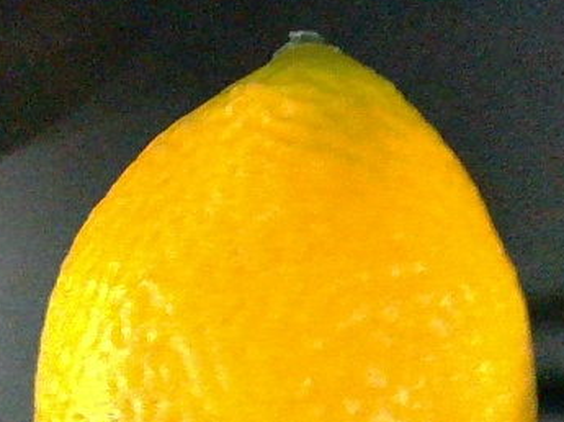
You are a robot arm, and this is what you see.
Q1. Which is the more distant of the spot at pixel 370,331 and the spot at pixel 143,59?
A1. I'd go with the spot at pixel 143,59.

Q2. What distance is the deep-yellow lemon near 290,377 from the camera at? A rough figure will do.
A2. About 0.06 m.

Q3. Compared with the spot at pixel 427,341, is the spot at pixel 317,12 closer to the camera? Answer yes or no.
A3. No.

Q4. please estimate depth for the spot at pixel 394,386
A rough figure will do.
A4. It's about 0.06 m away.

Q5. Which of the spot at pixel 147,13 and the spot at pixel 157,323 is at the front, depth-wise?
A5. I'd say the spot at pixel 157,323.

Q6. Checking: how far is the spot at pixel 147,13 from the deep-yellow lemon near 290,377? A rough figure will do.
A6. Approximately 0.08 m.

